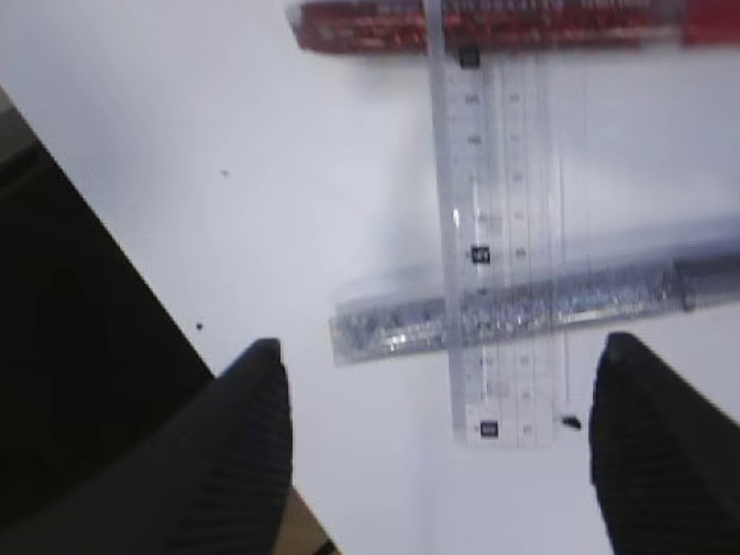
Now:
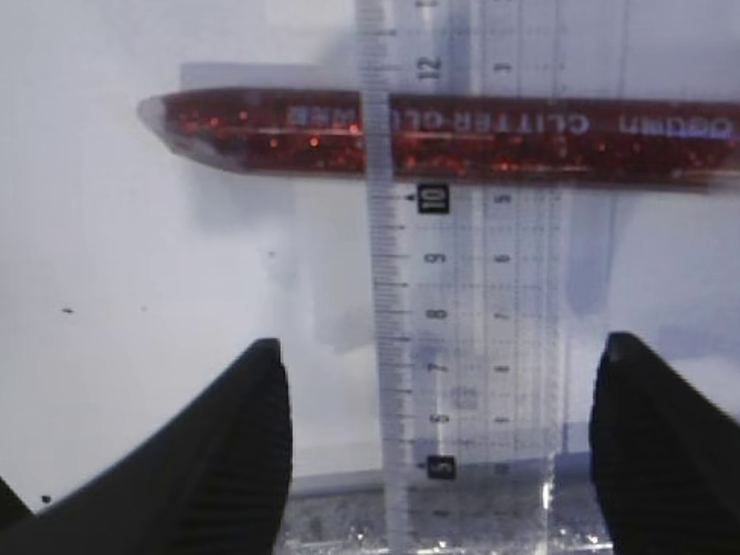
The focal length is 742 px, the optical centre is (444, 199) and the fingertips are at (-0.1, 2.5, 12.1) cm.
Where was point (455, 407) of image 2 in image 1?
[488, 212]
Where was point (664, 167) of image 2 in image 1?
[611, 28]
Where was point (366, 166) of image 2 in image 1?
[427, 41]
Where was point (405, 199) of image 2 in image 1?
[452, 64]
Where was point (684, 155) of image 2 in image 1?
[623, 21]
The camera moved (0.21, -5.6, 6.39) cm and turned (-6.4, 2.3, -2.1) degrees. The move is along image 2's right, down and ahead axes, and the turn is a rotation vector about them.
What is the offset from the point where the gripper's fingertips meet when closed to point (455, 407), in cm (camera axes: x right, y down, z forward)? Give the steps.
Same point in image 1: (488, 212)
Lens distortion: small
Without the rotation = (488, 212) rotated by (6.4, -2.3, 2.1) degrees = (459, 130)
Parallax in y = 130 - 407 = -277 px
Pixels from centre = 130 - 199 = -69 px
Depth = (focal length · move down - pixels from centre · move ahead) / parallax = (742 · (-5.6) - (-69) · 6.39) / (-277) = (-4155.2 - (-440.91)) / (-277) = -3714.29 / (-277) = 13.4 cm
Right of the camera = (x - centre x) · depth / focal length = (455 - 444) · 13.4 / 742 = 0.2 cm
Down from the camera = (y - centre y) · depth / focal length = (407 - 199) · 13.4 / 742 = 3.8 cm
Offset = (right, down, depth) - fingertips = (0.2, 3.8, 13.4) - (-0.1, 2.5, 12.1) = (0.3, 1.3, 1.3) cm
Between the fingers? maybe
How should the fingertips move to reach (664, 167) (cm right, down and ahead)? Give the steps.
Same point in image 1: (611, 28)
Lens distortion: small
Without the rotation = (611, 28) rotated by (6.4, -2.3, 2.1) degrees = (593, -54)
Parallax in y = -54 - 167 = -221 px
Pixels from centre = -54 - 199 = -253 px
Depth = (focal length · move down - pixels from centre · move ahead) / parallax = (742 · (-5.6) - (-253) · 6.39) / (-221) = (-4155.2 - (-1616.67)) / (-221) = -2538.53 / (-221) = 11.5 cm
Right of the camera = (x - centre x) · depth / focal length = (664 - 444) · 11.5 / 742 = 3.4 cm
Down from the camera = (y - centre y) · depth / focal length = (167 - 199) · 11.5 / 742 = -0.5 cm
Offset = (right, down, depth) - fingertips = (3.4, -0.5, 11.5) - (-0.1, 2.5, 12.1) = (3.5, -3.0, -0.6) cm
Between the fingers? no
